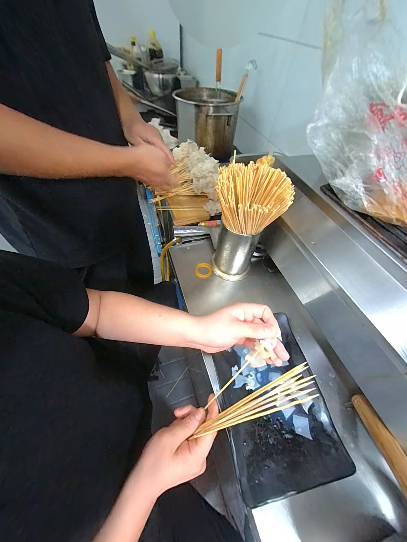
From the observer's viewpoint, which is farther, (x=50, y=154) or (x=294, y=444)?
(x=294, y=444)

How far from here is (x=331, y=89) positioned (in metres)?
0.324

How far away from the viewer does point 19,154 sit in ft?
0.909

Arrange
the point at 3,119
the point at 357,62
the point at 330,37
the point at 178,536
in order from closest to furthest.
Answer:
1. the point at 3,119
2. the point at 330,37
3. the point at 357,62
4. the point at 178,536

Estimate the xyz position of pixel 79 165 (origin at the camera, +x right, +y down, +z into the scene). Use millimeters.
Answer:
(-207, -177, 320)

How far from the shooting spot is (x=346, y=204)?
1.149 ft

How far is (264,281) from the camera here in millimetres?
554

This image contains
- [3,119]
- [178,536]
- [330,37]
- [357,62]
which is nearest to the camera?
[3,119]

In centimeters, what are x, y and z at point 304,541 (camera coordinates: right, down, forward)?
(16.7, 44.9, 31.7)

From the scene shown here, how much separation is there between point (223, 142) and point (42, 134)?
2.708ft

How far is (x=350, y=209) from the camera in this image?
34.6 centimetres

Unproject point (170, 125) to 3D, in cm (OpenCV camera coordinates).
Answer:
(-21.1, -92.7, 122.0)

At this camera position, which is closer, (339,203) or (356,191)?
(356,191)

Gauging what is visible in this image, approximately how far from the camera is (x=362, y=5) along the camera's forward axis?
24.4 cm

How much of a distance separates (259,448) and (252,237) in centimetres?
37.8

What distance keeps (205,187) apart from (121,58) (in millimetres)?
1486

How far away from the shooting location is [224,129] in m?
0.840

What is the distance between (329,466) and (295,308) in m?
0.285

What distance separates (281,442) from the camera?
0.323m

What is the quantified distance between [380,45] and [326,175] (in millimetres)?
175

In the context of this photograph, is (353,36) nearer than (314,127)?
Yes

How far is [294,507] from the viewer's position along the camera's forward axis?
360 millimetres

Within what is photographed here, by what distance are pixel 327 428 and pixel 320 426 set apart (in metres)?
0.011
